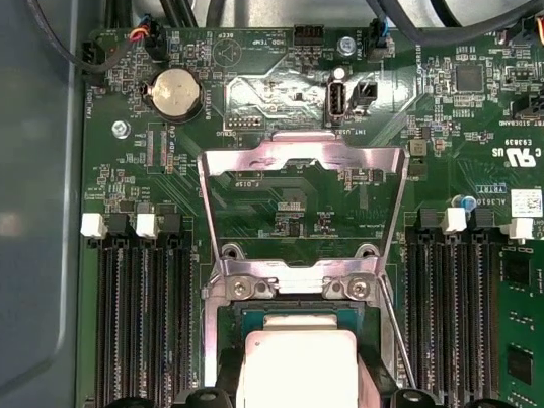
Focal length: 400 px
Operator: How much further away from here is the spot at pixel (121, 251) than the spot at pixel (4, 243)?
Robot: 36 mm
Operator: Measure the straight-line distance from the spot at pixel (317, 309) to the spot at pixel (525, 241).
Robot: 79 mm
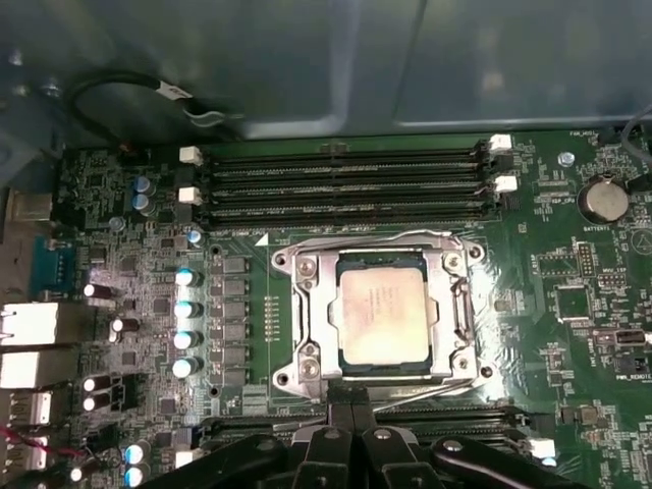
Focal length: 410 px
Operator: Measure the straight-line distance from the spot at pixel (71, 337) to the spot at pixel (18, 54).
Robot: 113 mm
